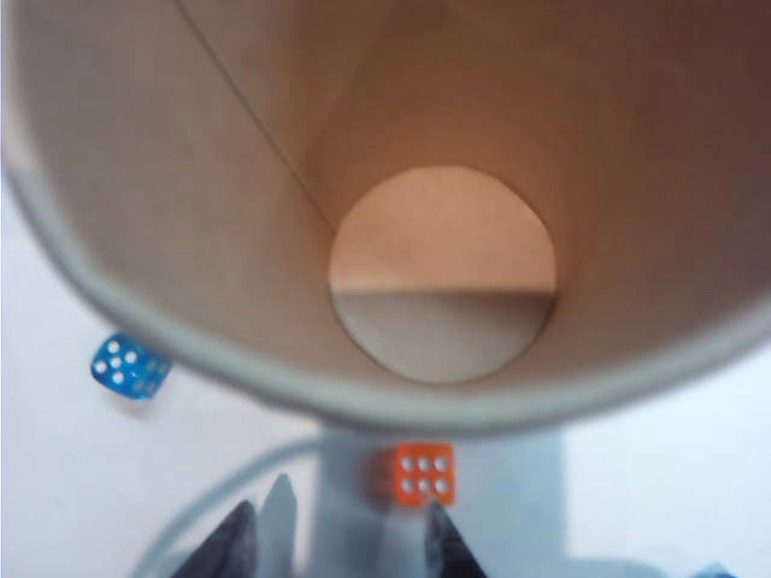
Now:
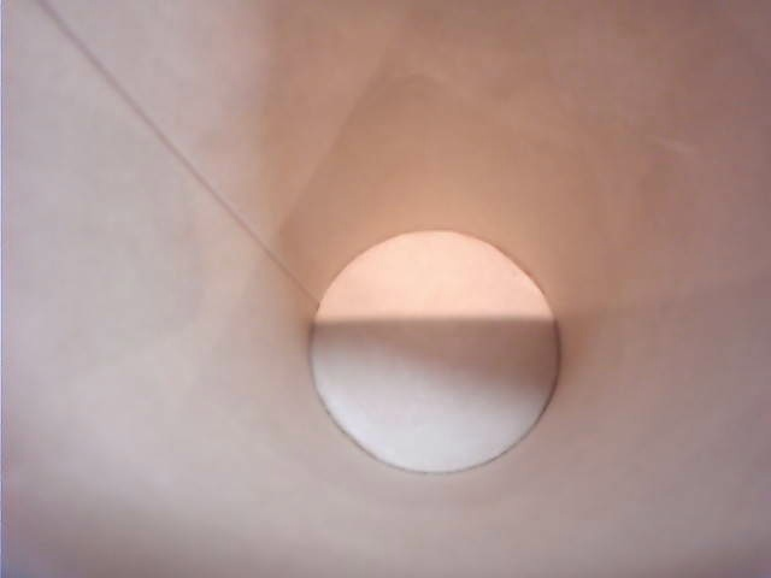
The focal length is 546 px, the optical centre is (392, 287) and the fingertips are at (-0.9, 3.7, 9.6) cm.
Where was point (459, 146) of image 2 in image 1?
[474, 77]
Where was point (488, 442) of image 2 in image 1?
[488, 359]
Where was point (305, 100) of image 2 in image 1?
[336, 24]
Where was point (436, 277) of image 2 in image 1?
[446, 209]
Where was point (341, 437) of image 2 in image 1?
[357, 351]
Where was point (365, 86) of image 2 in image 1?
[391, 13]
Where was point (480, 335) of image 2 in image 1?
[484, 263]
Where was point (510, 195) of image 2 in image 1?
[519, 127]
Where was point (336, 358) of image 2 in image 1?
[352, 282]
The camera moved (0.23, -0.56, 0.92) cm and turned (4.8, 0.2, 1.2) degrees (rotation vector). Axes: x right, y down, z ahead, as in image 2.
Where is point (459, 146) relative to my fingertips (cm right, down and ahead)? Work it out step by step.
Same point in image 1: (474, 77)
Lens distortion: small, but the parallax is too slight for a reliable depth
Depth ≈ 9.7 cm
Right of the camera = (x − centre x) × depth / focal length = (459 − 392) × 9.7 / 546 = 1.2 cm
Down from the camera = (y − centre y) × depth / focal length = (146 − 287) × 9.7 / 546 = -2.5 cm
From the fingertips = (right, down, depth) − fingertips = (1.2, -2.5, 9.7) − (-0.9, 3.7, 9.6) = (2.1, -6.2, 0.1) cm
If I closed now, would that point be between the fingertips? no
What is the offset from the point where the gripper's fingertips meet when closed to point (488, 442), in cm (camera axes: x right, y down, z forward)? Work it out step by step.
Same point in image 1: (488, 359)
Lens distortion: small
With the camera's turn undone = (488, 359) rotated by (-4.8, -0.2, -1.2) degrees = (489, 404)
Parallax in y = 404 − 442 = -38 px
Pixels from centre = 404 − 287 = 117 px
Depth = (focal length × move down − pixels from centre × move ahead) / parallax = (546 × (-0.56) − 117 × 0.92) / (-38) = (-305.76 − 107.64) / (-38) = -413.4 / (-38) = 10.9 cm
Right of the camera = (x − centre x) × depth / focal length = (488 − 392) × 10.9 / 546 = 1.9 cm
Down from the camera = (y − centre y) × depth / focal length = (442 − 287) × 10.9 / 546 = 3.1 cm
From the fingertips = (right, down, depth) − fingertips = (1.9, 3.1, 10.9) − (-0.9, 3.7, 9.6) = (2.8, -0.6, 1.3) cm
If I closed now, would that point be between the fingertips? no
